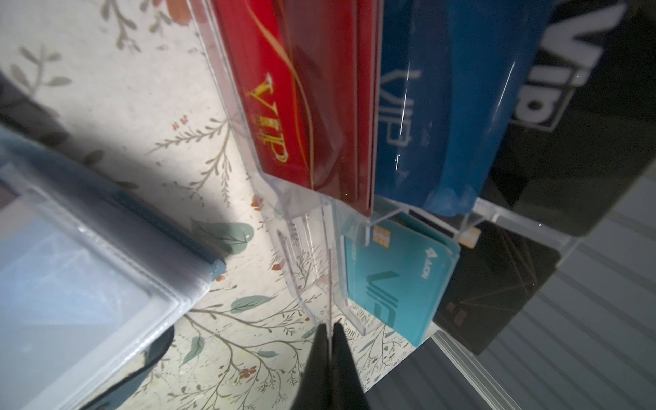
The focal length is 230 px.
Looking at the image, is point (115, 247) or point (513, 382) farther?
point (513, 382)

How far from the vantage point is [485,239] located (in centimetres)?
9.4

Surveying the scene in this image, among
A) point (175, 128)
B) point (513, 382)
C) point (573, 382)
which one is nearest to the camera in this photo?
point (175, 128)

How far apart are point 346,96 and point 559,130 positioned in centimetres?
5.9

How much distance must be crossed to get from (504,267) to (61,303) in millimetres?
154

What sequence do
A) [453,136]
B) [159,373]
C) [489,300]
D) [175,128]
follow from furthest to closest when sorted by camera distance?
[159,373]
[489,300]
[175,128]
[453,136]

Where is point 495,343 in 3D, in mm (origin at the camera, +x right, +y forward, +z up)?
(371, 509, -287)

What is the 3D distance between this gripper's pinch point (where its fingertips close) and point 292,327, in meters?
0.13

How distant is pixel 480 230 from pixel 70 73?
146 millimetres

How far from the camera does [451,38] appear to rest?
0.05 metres

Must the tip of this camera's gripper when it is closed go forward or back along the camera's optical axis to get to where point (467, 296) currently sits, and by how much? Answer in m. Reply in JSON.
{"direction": "forward", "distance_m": 0.022}

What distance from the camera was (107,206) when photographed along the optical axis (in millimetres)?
77

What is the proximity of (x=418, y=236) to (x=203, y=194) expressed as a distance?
95 millimetres

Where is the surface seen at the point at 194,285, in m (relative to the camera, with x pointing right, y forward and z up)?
(-0.053, 0.091, -0.030)

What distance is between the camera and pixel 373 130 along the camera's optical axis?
6.3 centimetres

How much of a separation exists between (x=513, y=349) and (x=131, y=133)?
669 millimetres

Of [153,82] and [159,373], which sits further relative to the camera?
[159,373]

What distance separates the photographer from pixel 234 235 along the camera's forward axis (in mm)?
124

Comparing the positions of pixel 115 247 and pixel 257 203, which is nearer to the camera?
pixel 115 247

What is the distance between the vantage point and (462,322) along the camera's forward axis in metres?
0.13

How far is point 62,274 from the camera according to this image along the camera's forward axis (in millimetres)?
67

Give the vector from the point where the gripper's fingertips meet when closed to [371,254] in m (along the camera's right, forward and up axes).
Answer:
(0.023, 0.023, 0.027)

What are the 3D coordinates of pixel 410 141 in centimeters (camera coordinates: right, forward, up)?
(2.6, 7.1, 1.9)

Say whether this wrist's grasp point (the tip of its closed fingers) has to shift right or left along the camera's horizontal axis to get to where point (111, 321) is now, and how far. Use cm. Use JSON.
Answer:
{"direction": "left", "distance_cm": 7.0}

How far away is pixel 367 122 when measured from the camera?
62 millimetres

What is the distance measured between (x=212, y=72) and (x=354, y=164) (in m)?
0.06

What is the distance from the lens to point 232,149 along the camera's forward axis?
0.10m
